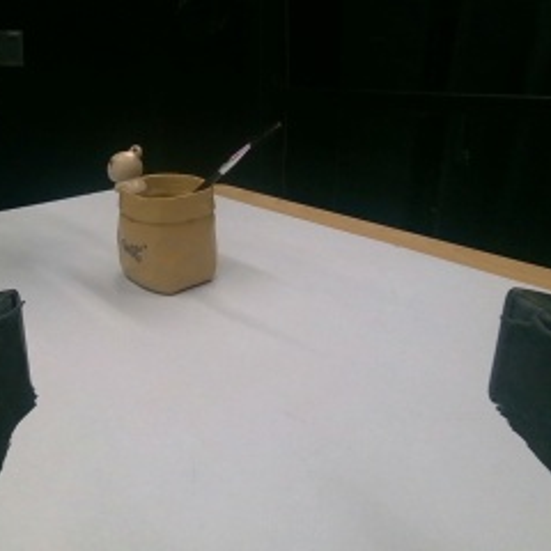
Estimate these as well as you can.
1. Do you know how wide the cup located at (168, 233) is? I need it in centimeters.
Probably around 7.5 cm.
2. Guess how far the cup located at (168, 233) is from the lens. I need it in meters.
The camera is 0.366 m from the cup located at (168, 233).
